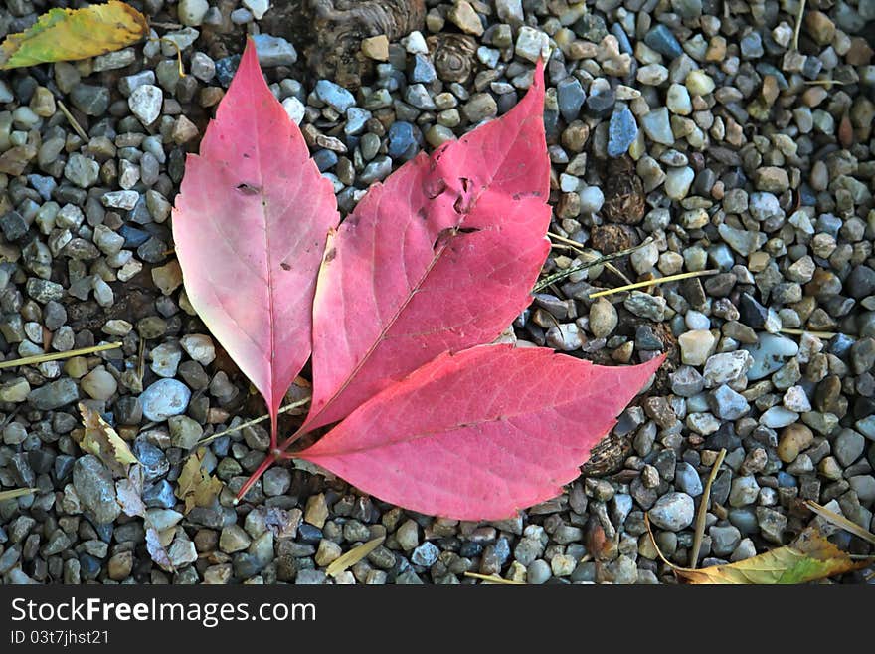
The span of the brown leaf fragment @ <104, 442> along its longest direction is 2.0cm.
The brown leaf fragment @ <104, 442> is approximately 0.8cm in width.
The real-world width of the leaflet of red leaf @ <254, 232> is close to 3.7cm.
